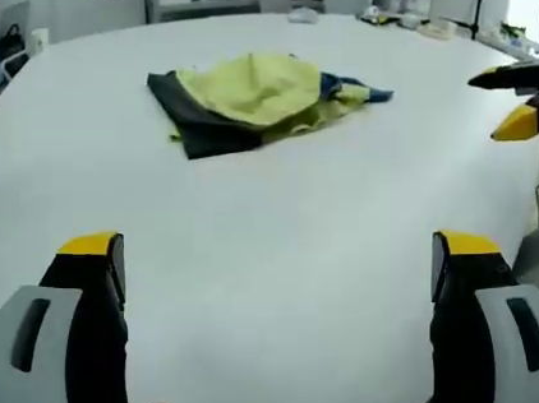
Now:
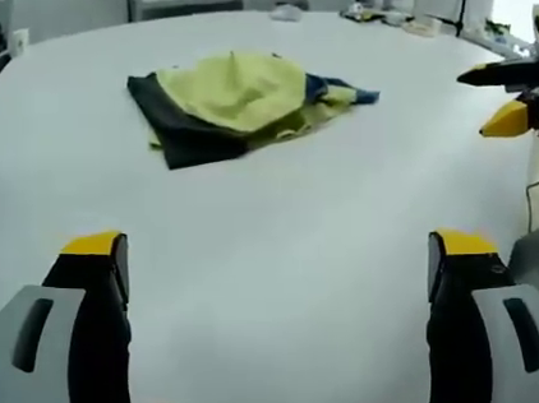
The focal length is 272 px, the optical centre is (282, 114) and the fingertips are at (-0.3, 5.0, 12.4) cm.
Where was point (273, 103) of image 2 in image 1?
[290, 100]
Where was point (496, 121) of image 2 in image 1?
[506, 126]
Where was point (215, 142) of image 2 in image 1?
[233, 134]
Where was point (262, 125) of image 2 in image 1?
[278, 119]
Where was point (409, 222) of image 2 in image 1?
[419, 219]
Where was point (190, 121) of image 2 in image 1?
[209, 116]
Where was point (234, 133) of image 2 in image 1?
[251, 127]
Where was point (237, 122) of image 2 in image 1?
[255, 117]
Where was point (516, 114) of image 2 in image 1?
[526, 118]
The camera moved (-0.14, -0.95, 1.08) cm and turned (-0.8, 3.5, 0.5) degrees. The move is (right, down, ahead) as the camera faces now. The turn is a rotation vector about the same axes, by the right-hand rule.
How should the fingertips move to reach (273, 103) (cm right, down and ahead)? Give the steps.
Same point in image 1: (290, 100)
Lens distortion: small
Without the rotation = (290, 100) rotated by (0.8, -3.5, -0.5) degrees = (273, 96)
Disparity in y = 96 - 103 = -7 px, too small to triangulate
Estimated depth ≈ 36.8 cm
Right of the camera = (x - centre x) · depth / focal length = (273 - 282) · 36.8 / 272 = -1.2 cm
Down from the camera = (y - centre y) · depth / focal length = (103 - 114) · 36.8 / 272 = -1.5 cm
From the fingertips = (right, down, depth) - fingertips = (-1.2, -1.5, 36.8) - (-0.3, 5.0, 12.4) = (-0.9, -6.5, 24.4) cm
Between the fingers? no
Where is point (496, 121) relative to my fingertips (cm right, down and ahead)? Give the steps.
Same point in image 1: (506, 126)
Lens distortion: too large to triangulate
Estimated depth ≈ 17.7 cm
Right of the camera ≈ 18.0 cm
Down from the camera ≈ 0.7 cm
From the fingertips = (right, down, depth) - fingertips = (18.0, 0.7, 17.7) - (-0.3, 5.0, 12.4) = (18.3, -4.3, 5.3) cm
Between the fingers? no
